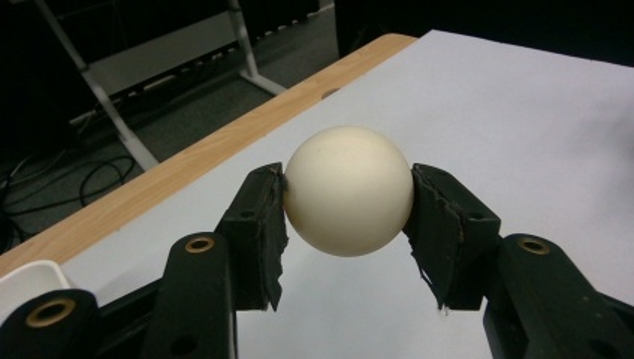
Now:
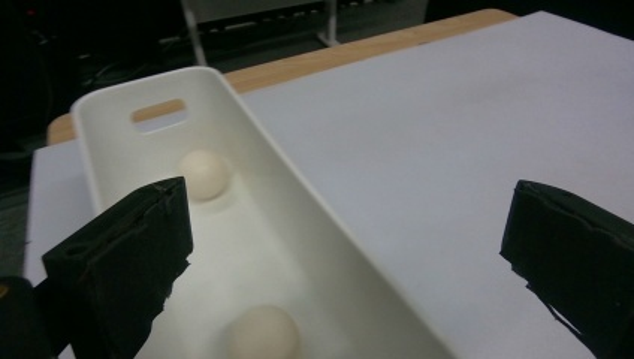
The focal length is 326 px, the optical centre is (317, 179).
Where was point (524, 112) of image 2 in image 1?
[439, 161]
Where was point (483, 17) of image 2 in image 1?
[382, 45]
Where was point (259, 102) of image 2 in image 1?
[157, 226]
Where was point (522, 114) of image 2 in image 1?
[437, 163]
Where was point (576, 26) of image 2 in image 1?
[467, 40]
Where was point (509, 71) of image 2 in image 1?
[415, 110]
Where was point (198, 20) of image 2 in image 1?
[109, 92]
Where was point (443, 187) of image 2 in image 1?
[372, 292]
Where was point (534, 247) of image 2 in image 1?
on the gripper
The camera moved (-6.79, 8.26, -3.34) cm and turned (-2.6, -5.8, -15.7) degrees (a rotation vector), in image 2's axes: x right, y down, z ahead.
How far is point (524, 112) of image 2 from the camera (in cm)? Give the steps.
Same point in image 1: (439, 161)
Lens distortion: small
Corrected for the turn = (439, 161) rotated by (2.6, 5.8, 15.7) degrees = (480, 185)
Parallax in y = 185 - 112 = 73 px
Pixels from centre = 185 - 179 = 6 px
Depth = (focal length × move down - pixels from centre × move ahead) / parallax = (326 × 8.26 - 6 × (-3.34)) / 73 = (2692.76 - (-20.04)) / 73 = 2712.8 / 73 = 37.2 cm
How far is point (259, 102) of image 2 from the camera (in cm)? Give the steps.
Same point in image 1: (157, 226)
Lens distortion: small
Corrected for the turn = (157, 226) rotated by (2.6, 5.8, 15.7) degrees = (192, 171)
Parallax in y = 171 - 102 = 69 px
Pixels from centre = 171 - 179 = -8 px
Depth = (focal length × move down - pixels from centre × move ahead) / parallax = (326 × 8.26 - (-8) × (-3.34)) / 69 = (2692.76 - 26.72) / 69 = 2666.04 / 69 = 38.6 cm
